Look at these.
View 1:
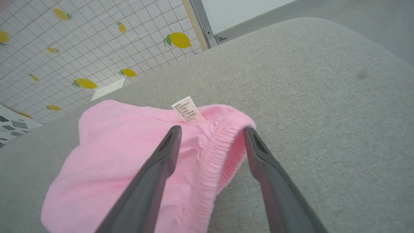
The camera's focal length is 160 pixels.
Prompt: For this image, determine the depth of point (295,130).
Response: 165 mm

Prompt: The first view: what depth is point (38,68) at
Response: 721 mm

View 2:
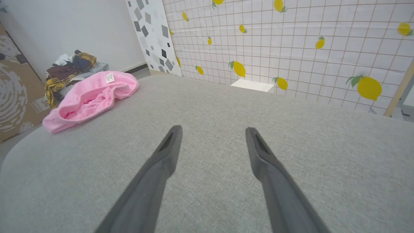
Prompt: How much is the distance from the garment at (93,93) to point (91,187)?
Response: 297 mm

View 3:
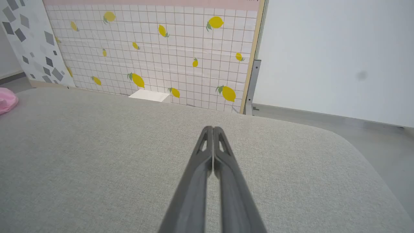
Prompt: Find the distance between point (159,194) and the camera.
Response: 225 mm

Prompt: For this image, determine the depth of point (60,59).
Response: 1005 mm

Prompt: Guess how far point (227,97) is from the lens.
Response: 867 mm

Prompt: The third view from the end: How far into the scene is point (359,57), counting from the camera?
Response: 191 mm

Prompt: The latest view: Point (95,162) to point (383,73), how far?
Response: 1235 mm

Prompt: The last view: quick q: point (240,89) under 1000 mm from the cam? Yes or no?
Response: yes

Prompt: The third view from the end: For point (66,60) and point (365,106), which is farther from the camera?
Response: point (66,60)

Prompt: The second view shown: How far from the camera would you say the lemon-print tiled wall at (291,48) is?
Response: 652 mm

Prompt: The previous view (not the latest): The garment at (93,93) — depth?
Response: 417 mm

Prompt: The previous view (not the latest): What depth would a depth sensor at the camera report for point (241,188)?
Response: 170 mm

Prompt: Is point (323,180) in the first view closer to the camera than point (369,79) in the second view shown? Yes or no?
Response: yes

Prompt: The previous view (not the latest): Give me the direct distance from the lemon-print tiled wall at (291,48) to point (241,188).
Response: 674 mm

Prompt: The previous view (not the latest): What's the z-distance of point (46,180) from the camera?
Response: 237 mm

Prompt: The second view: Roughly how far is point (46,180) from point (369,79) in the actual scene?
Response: 890 mm

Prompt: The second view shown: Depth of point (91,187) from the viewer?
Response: 208 mm

